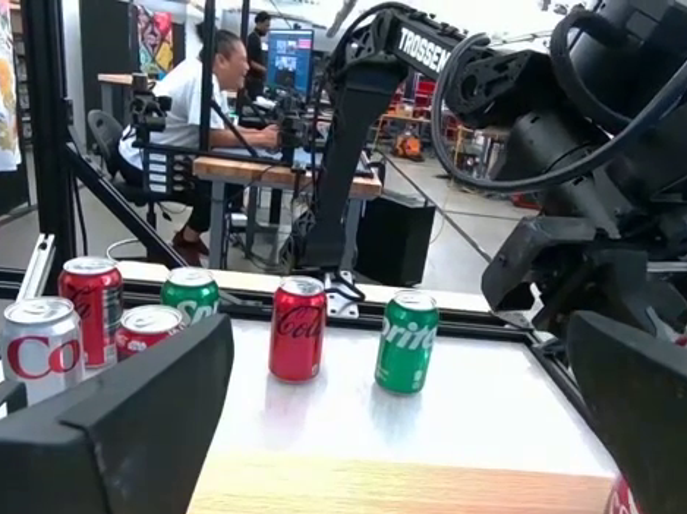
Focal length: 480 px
Should someone behind the camera, looking the same way, grab the red cola can at pixel x=151, y=322 with their right or left hand to avoid reaching across their body?
=> Left
Sorting the silver can at pixel x=41, y=336 and the red cola can at pixel x=151, y=322 by pixel x in descending order, which comes first, the red cola can at pixel x=151, y=322 or the silver can at pixel x=41, y=336?
=> The red cola can
Splitting the photo into two halves along a vertical line through the gripper, is the silver can at pixel x=41, y=336 found in the right or left part?
=> Left
